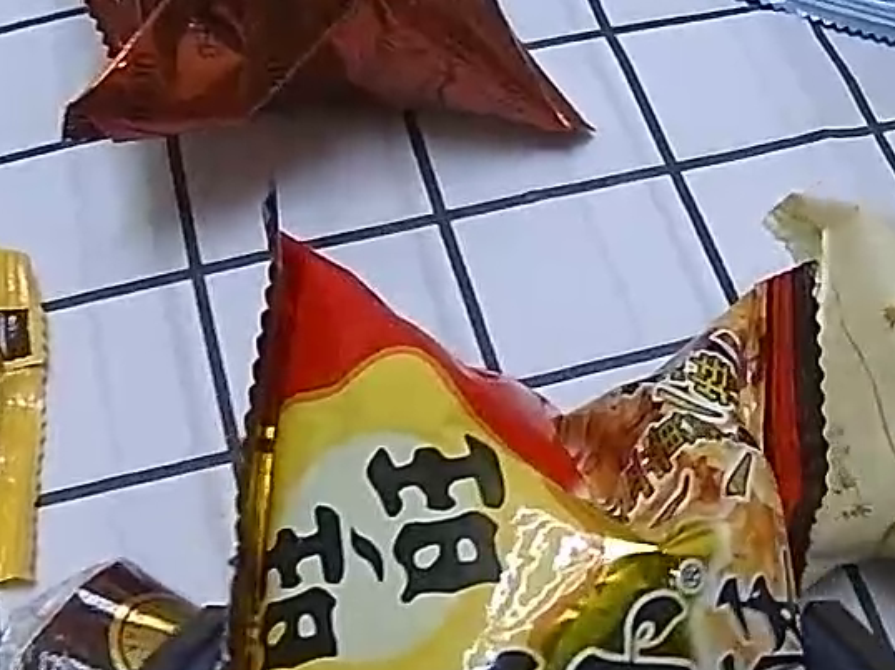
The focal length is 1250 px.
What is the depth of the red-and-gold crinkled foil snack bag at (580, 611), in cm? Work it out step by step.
Actual size ≈ 6.4 cm
Edge pixels: (234, 595), (794, 621)
Apparent size = √((794 − 234)² + (621 − 595)²) = 561 px
Depth = focal length × actual size / apparent size = 1250 × 6.4 / 561 = 14.3 cm
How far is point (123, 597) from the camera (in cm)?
17.3
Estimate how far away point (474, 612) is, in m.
0.132
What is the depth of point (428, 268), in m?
0.233
